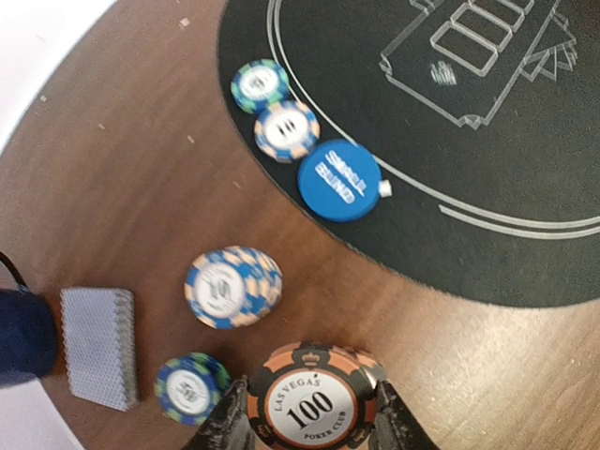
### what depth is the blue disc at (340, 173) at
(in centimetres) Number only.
18

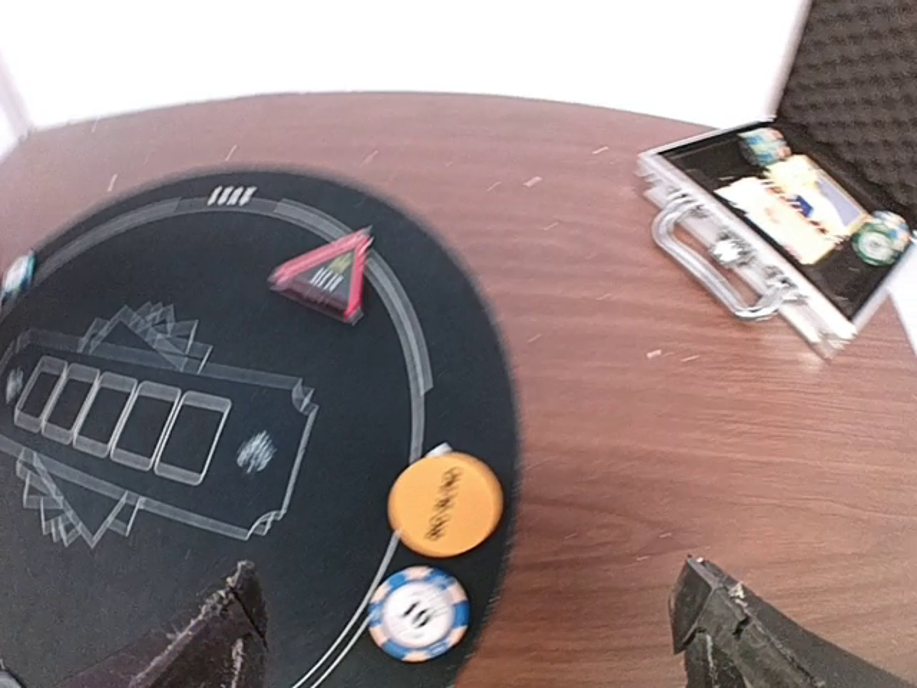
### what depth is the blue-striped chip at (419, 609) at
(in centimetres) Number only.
18

